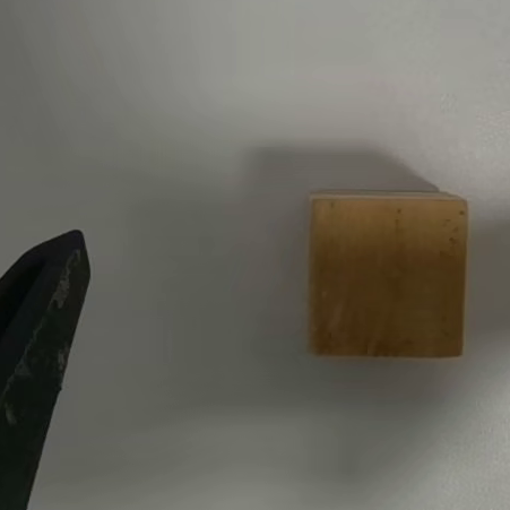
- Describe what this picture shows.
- A brownish cube sits on a plain grey-white surface, casting soft shadows, with a dark, scuffed gripper finger reaching in from the left edge.
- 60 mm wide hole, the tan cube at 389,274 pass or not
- Yep.
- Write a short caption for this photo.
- A lone block rests on a pale surface near a dark gripper finger.
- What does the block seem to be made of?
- Wood
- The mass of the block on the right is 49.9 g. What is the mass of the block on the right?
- The block on the right has a mass of 49.9 g.
